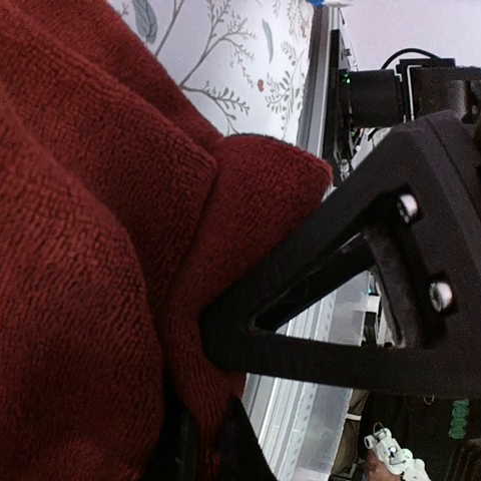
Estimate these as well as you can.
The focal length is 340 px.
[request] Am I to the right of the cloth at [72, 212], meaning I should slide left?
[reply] Yes.
